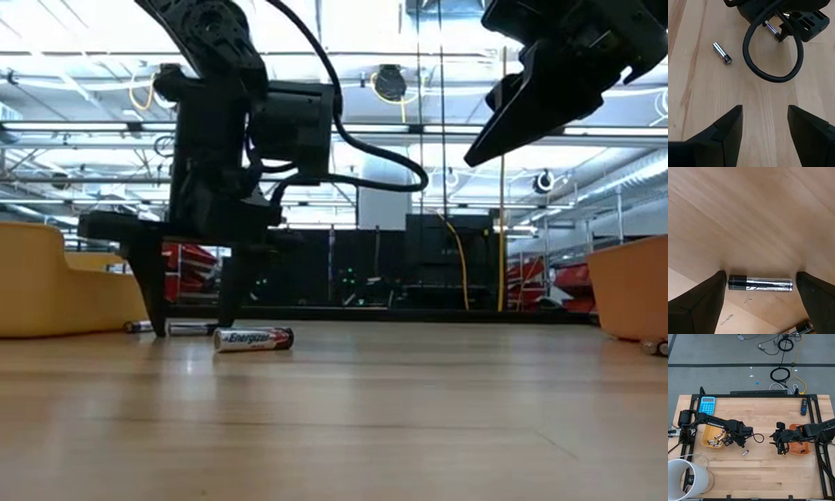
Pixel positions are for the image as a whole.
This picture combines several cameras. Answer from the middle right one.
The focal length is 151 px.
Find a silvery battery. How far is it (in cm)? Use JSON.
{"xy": [761, 284], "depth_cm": 9.6}
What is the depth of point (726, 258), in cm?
9.3
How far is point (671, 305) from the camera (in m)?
0.06
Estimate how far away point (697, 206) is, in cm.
7.9
